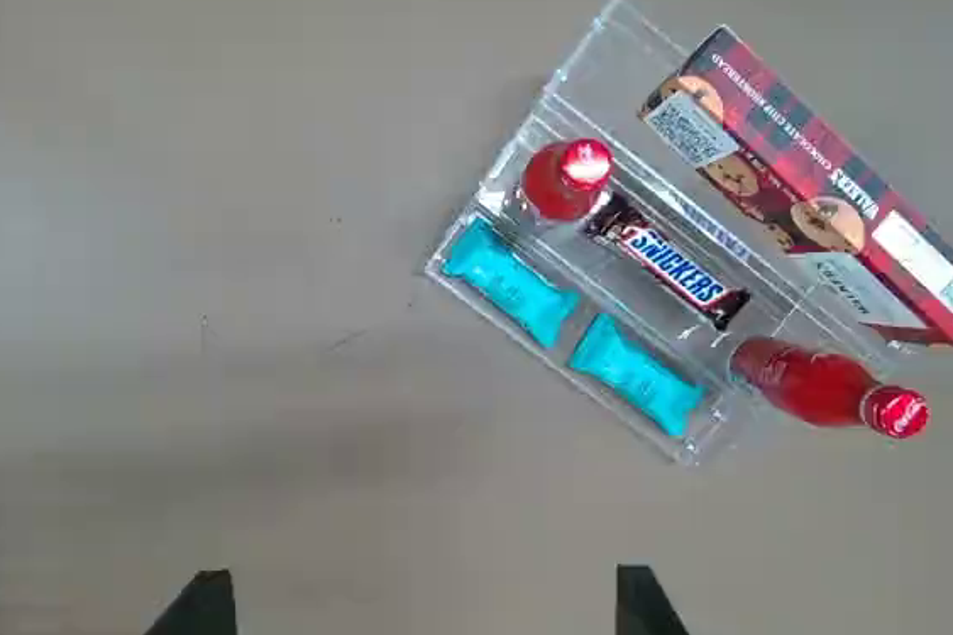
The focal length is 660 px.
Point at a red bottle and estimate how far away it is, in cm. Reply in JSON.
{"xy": [816, 386], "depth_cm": 42.9}
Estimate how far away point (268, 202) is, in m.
0.602
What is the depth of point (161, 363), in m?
0.617
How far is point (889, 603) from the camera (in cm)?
66.0
